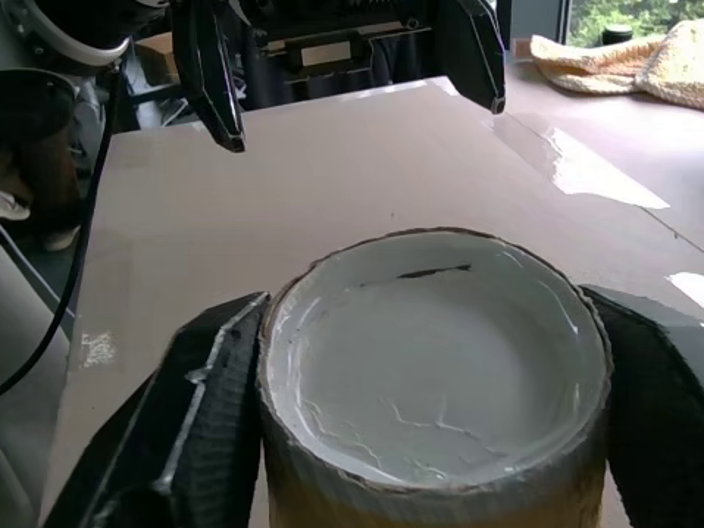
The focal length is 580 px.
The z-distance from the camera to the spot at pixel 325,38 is 216 millimetres.
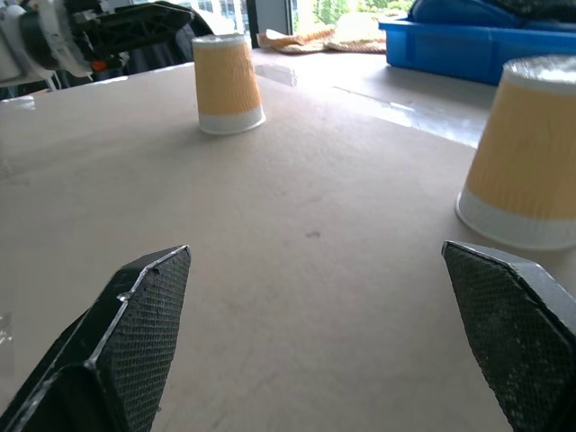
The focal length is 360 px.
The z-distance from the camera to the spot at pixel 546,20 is 374 millimetres.
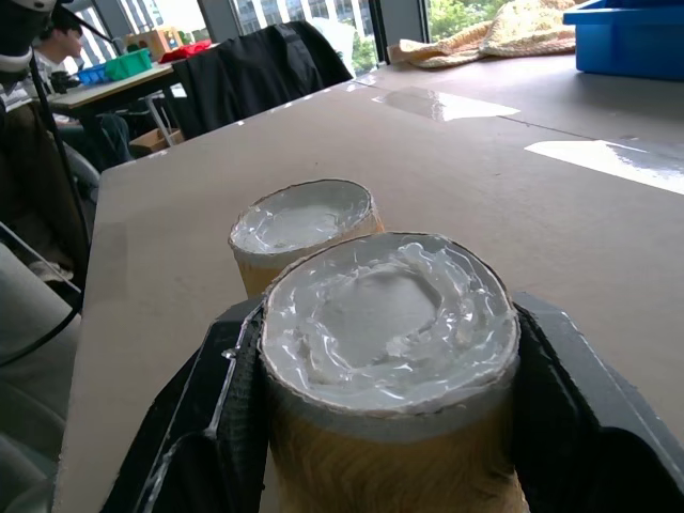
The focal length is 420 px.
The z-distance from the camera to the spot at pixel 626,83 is 376 millimetres.
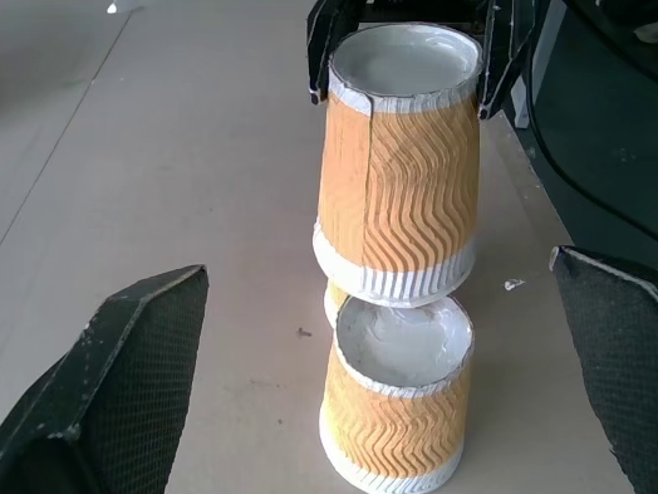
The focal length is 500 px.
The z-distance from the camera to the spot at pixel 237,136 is 416 millimetres.
